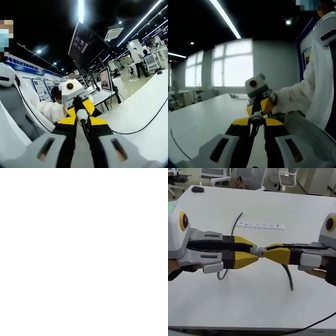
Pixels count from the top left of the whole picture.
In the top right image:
* **distance between the gland seen at (257, 118) and the spot at (300, 73) (feet):** 8.0
* **the gland seen at (257, 118) observed depth (feet):** 0.4
* **true distance the spot at (227, 57) to the spot at (262, 68) (feet):** 4.2
* **the spot at (239, 25) range from camera (feet):** 5.8
* **the spot at (227, 57) depth value (feet):** 8.0
* **estimated depth of the spot at (221, 47) (feet):** 8.0
* **estimated depth of the spot at (226, 87) (feet):** 8.2
